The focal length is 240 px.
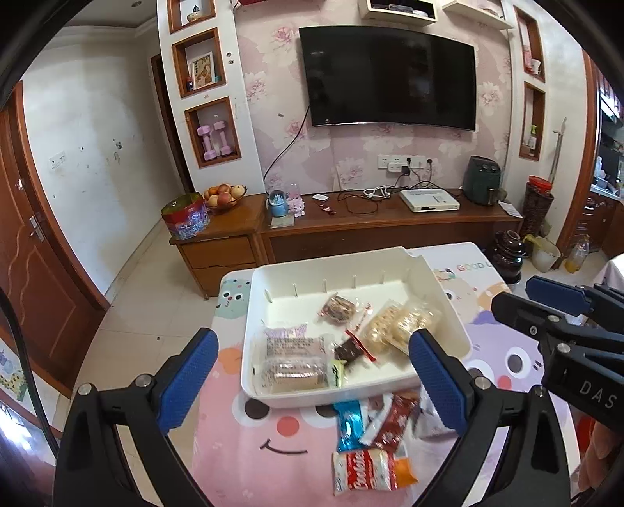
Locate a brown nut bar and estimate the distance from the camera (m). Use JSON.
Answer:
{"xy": [338, 308], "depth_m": 0.403}

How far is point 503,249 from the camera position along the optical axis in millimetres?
1034

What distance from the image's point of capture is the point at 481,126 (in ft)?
3.610

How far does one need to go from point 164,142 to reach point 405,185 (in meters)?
2.594

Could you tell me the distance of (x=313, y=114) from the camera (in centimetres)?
111.5

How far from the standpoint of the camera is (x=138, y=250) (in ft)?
6.088

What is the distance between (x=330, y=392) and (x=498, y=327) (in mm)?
346

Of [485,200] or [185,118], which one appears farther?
[485,200]

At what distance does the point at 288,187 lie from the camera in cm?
132.5

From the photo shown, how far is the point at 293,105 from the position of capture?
1122 millimetres

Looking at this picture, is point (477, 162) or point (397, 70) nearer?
point (397, 70)

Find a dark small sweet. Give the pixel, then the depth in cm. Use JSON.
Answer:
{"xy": [349, 351], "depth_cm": 34.5}

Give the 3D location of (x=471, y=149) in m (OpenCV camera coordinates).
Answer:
(1.096, -0.783, 1.220)

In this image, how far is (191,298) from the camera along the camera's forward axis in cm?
140.5

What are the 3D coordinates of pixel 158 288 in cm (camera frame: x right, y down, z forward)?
(-111.4, 18.0, 151.6)

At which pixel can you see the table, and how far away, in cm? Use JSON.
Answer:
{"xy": [242, 460], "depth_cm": 24.3}

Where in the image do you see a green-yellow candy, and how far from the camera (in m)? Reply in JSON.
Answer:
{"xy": [337, 373], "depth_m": 0.317}

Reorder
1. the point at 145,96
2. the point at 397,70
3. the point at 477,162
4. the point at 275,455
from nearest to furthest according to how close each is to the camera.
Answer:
the point at 275,455, the point at 397,70, the point at 477,162, the point at 145,96

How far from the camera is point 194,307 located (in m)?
1.348

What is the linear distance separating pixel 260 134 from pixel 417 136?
942mm

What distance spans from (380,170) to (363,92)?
20.08 inches

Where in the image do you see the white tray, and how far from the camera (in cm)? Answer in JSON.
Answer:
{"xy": [265, 296], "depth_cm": 45.2}
